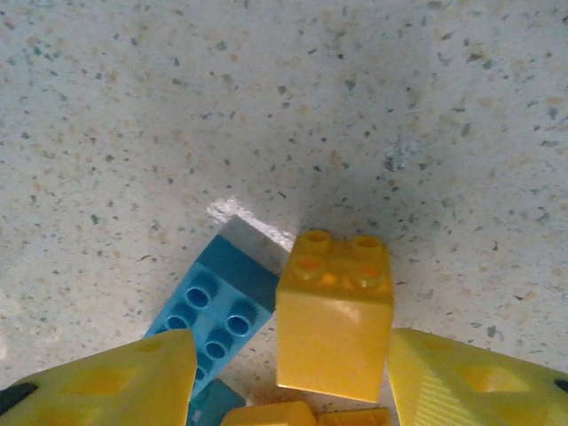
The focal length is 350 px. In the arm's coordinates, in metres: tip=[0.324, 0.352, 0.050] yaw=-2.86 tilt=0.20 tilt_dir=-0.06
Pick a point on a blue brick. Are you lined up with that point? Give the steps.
Blue brick: at (224, 297)
Where the gripper would land: (294, 328)
Error right in the image ≈ -0.027 m
Error up in the image ≈ -0.002 m
Image right, in the arm's axes = (cos(yaw), sin(yaw)) = (cos(-2.86), sin(-2.86)) = (-0.961, -0.278)
Image up, in the arm's axes = (-sin(yaw), cos(yaw)) = (0.278, -0.961)
Move = error right × image right + error up × image up = -0.027 × (-0.961, -0.278) + (-0.002) × (0.278, -0.961) = (0.025, 0.009) m
Target = tip + move = (0.324, 0.352) + (0.025, 0.009) = (0.349, 0.361) m
Length of the move = √(0.025² + 0.009²) = 0.027 m
Lined up (within 0.02 m)? 0.027 ≥ 0.02, so no
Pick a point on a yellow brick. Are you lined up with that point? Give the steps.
Yellow brick: at (334, 293)
Where the gripper would land: (294, 328)
Error right in the image ≈ 0.011 m
Error up in the image ≈ 0.012 m
Image right, in the arm's axes = (cos(yaw), sin(yaw)) = (cos(-2.86), sin(-2.86)) = (-0.961, -0.278)
Image up, in the arm's axes = (-sin(yaw), cos(yaw)) = (0.278, -0.961)
Move = error right × image right + error up × image up = 0.011 × (-0.961, -0.278) + 0.012 × (0.278, -0.961) = (-0.007, -0.015) m
Target = tip + move = (0.324, 0.352) + (-0.007, -0.015) = (0.317, 0.337) m
Length of the move = √((-0.007)² + (-0.015)²) = 0.017 m
Lined up (within 0.02 m)? 0.017 < 0.02, so yes
